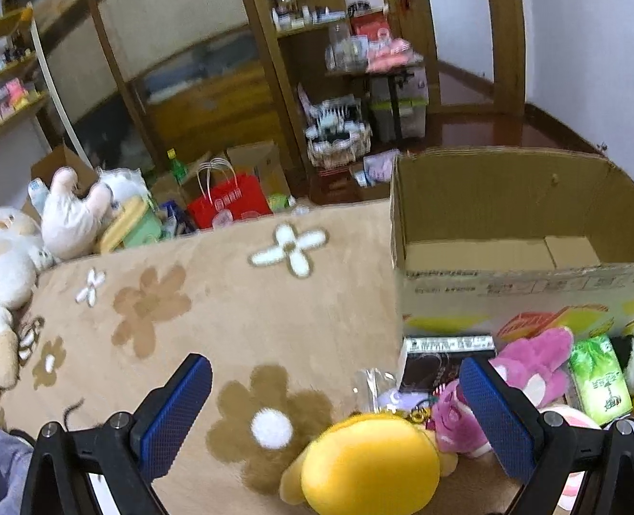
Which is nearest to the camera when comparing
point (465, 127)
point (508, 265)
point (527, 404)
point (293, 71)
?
point (527, 404)

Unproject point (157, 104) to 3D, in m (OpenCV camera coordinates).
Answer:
(-0.779, -0.742, 1.139)

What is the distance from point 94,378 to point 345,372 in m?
0.338

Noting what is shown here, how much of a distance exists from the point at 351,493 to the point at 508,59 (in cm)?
220.0

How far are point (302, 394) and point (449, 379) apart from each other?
11.9cm

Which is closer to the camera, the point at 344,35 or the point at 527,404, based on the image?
the point at 527,404

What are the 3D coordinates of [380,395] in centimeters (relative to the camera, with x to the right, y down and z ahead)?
(4.7, 10.4, 20.3)

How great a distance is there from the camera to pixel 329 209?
0.388m

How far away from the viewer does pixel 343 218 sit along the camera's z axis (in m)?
0.367

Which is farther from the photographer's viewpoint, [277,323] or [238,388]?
[277,323]

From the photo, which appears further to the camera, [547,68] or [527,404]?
[547,68]

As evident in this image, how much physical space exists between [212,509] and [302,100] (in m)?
1.405

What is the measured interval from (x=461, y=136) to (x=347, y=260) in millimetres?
1525

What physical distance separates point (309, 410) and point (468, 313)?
14.4 centimetres

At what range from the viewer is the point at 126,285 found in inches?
15.84

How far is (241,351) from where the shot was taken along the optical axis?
0.273 metres

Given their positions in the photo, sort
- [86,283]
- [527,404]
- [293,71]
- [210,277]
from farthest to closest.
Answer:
[293,71] > [86,283] > [210,277] > [527,404]

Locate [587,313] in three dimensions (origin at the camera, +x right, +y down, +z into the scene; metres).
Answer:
(0.191, 0.037, 0.140)

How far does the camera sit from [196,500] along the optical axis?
0.170 m

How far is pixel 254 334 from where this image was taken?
284 millimetres

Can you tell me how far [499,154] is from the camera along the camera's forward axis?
0.217 metres

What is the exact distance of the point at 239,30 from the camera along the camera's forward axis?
880 millimetres

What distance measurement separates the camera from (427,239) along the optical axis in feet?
0.997
